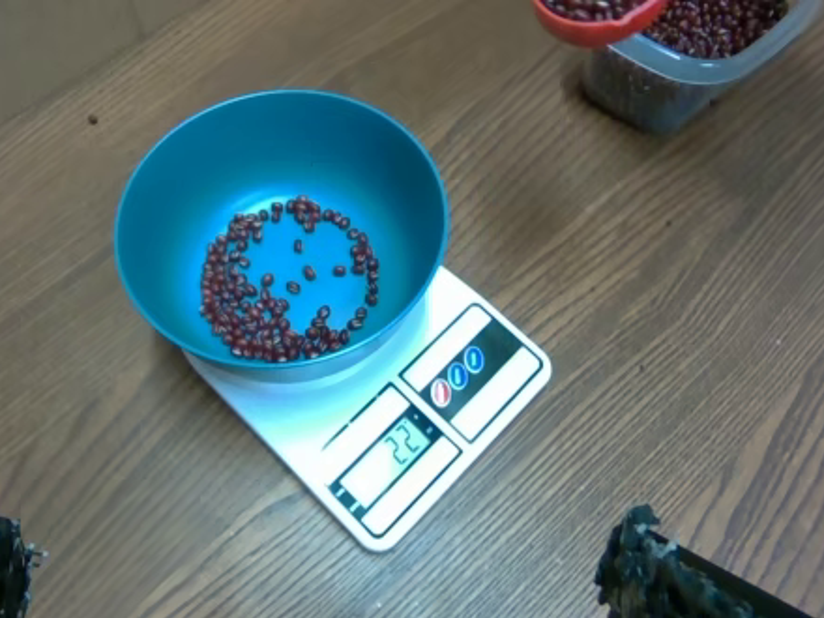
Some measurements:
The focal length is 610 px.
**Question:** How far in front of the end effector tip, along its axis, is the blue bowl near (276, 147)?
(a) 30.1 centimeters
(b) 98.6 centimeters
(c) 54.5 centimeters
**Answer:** a

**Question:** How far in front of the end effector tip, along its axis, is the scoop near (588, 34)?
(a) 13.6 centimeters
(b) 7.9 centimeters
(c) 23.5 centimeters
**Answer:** c

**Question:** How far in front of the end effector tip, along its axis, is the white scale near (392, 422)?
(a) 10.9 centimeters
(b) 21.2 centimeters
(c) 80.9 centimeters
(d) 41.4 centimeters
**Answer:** b

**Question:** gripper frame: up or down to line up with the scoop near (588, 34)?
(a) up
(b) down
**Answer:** a

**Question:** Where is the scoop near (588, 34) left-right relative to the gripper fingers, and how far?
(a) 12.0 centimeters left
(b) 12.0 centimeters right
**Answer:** b

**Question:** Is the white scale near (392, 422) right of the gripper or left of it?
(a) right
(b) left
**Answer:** a

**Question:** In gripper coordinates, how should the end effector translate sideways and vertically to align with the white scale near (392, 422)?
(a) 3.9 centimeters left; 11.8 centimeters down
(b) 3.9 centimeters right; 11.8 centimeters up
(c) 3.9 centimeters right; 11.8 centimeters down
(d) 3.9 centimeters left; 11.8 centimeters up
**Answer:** c

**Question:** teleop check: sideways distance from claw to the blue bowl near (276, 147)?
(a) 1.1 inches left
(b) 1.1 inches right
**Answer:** a

